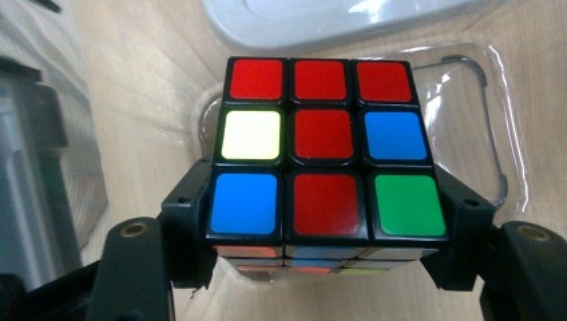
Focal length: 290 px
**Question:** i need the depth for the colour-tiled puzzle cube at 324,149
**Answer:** 81 millimetres.

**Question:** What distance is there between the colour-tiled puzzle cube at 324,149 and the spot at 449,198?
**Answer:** 34 millimetres.

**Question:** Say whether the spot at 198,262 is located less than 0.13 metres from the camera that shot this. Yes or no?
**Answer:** Yes.

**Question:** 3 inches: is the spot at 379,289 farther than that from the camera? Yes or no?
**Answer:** Yes.

